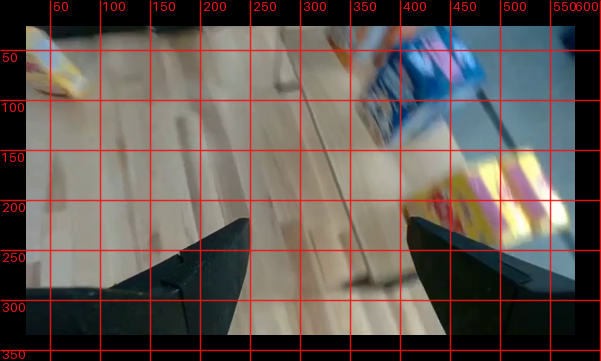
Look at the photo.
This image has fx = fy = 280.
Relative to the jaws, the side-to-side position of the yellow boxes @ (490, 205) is 0.147 m right.
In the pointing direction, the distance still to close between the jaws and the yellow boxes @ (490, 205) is 0.118 m.
